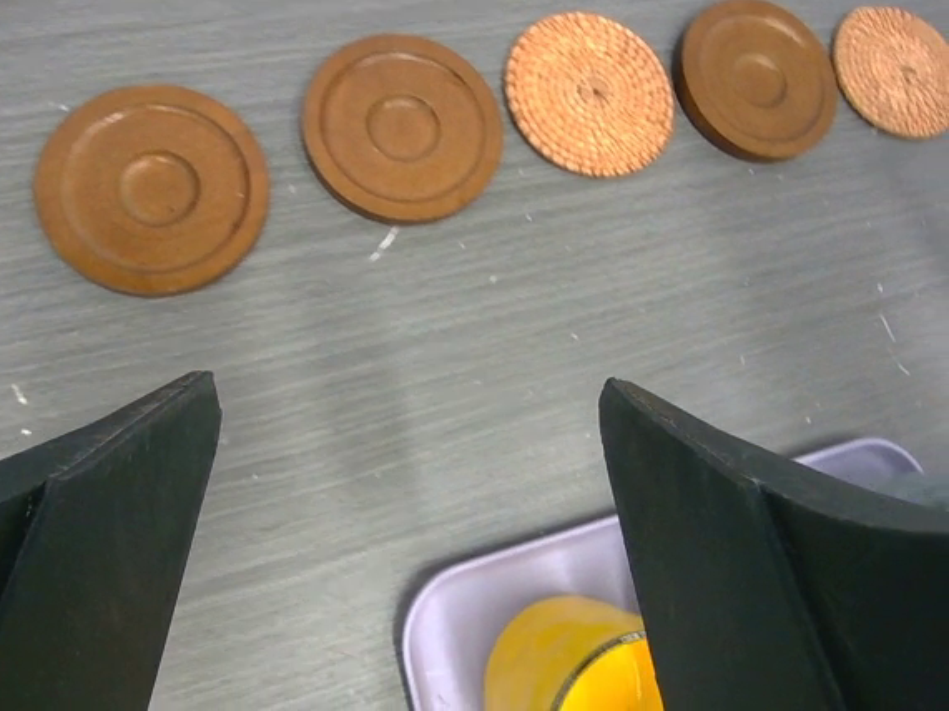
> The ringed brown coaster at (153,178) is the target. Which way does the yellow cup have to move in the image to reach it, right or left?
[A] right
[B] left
[B]
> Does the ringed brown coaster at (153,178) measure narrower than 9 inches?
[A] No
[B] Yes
[B]
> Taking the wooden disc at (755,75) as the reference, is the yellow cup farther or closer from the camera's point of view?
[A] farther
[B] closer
[B]
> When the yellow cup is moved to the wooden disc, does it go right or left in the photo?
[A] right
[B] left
[A]
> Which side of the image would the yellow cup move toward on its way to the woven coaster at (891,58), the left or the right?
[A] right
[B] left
[A]
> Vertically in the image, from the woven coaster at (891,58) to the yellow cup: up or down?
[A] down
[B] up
[A]
